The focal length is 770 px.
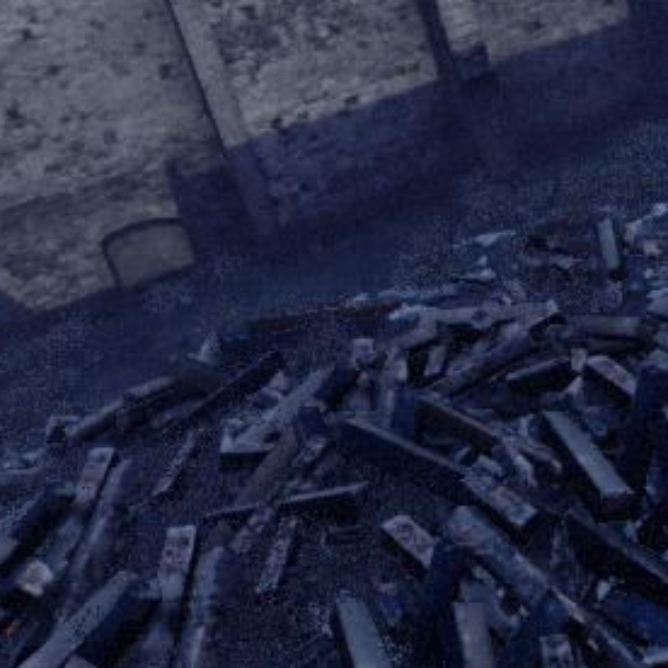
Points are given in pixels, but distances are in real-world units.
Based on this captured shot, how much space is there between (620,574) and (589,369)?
1.83 meters

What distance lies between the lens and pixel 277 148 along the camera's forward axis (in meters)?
13.7

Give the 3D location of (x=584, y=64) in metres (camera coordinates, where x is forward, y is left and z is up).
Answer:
(14.17, -4.93, 5.32)

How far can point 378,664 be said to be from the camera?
4727 mm

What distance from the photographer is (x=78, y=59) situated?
13349 millimetres

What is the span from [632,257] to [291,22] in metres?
7.53

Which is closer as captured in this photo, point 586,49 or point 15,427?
point 15,427

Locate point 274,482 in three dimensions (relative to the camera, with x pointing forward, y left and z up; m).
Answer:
(6.89, 0.41, -1.14)

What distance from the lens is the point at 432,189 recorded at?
14453mm

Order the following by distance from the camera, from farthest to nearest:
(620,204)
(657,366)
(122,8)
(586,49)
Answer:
(586,49) → (122,8) → (620,204) → (657,366)

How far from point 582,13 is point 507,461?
36.8 ft

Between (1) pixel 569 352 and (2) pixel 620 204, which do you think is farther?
(2) pixel 620 204

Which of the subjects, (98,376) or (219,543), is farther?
(98,376)

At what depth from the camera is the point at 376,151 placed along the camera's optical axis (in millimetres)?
14027

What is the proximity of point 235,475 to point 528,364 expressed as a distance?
109 inches

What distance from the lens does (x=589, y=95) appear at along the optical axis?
47.2 feet

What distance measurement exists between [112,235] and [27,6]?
4.11 metres

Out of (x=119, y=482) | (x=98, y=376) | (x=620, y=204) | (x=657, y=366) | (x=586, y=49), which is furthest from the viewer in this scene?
(x=586, y=49)

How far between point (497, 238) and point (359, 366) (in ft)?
14.7

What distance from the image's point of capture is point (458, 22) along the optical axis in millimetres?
12511

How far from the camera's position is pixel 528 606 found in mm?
4759

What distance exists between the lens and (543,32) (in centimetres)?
1382

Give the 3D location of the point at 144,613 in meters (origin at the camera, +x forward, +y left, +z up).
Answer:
(5.67, 1.11, -1.68)
